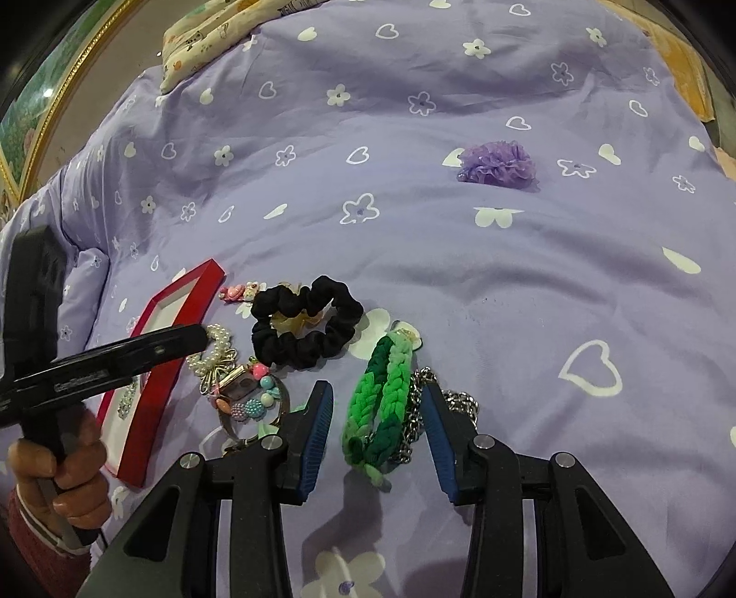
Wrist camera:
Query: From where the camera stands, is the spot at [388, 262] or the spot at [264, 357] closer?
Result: Checking the spot at [388, 262] against the spot at [264, 357], the one with less depth is the spot at [264, 357].
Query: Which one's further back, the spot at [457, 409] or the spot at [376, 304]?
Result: Depth comparison of the spot at [457, 409] and the spot at [376, 304]: the farther is the spot at [376, 304].
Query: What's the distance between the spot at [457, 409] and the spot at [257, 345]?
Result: The 3D distance between the spot at [457, 409] and the spot at [257, 345] comes to 138 millimeters.
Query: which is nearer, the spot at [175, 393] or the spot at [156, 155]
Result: The spot at [175, 393] and the spot at [156, 155] differ in depth, and the closer of them is the spot at [175, 393].
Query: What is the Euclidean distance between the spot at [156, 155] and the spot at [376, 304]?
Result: A straight line from the spot at [156, 155] to the spot at [376, 304] would be 607 millimeters long.
